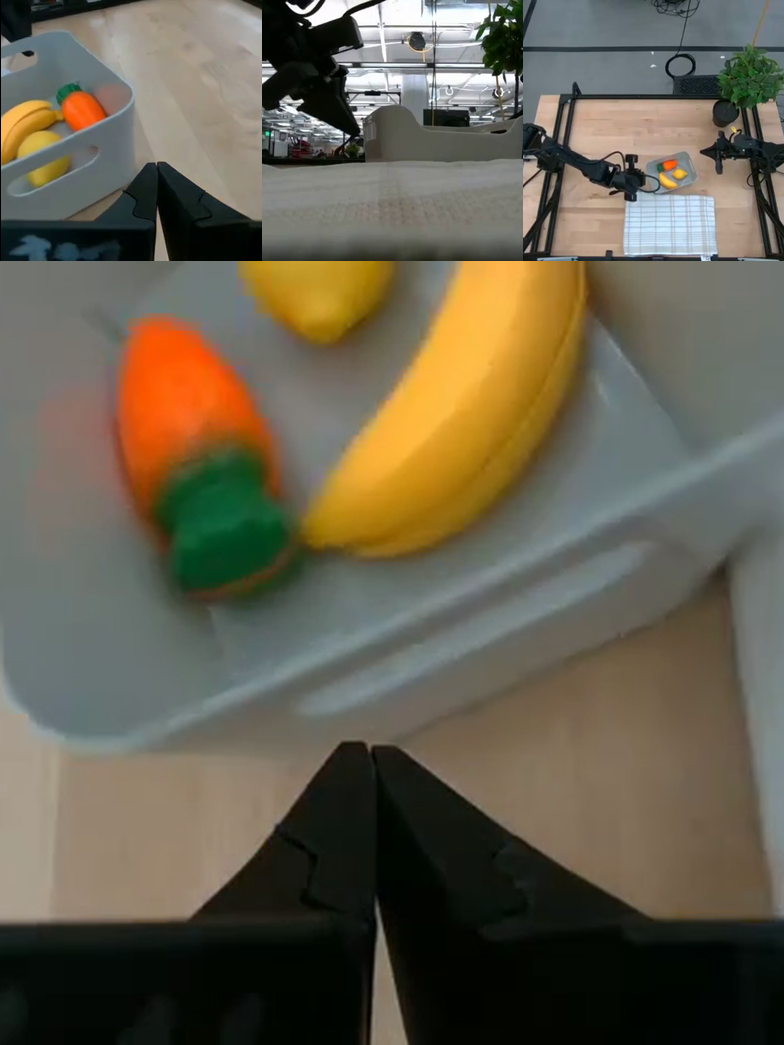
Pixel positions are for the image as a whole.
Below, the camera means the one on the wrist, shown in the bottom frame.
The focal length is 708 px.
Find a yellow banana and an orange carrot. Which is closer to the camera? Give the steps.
Yellow banana: pixel (467, 412), depth ≈ 15.1 cm
Orange carrot: pixel (190, 421), depth ≈ 17.2 cm
Comparison: 15.1 < 17.2
Closer to the camera: yellow banana
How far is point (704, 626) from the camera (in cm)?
14.9
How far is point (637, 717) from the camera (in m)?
0.150
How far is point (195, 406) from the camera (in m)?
0.174
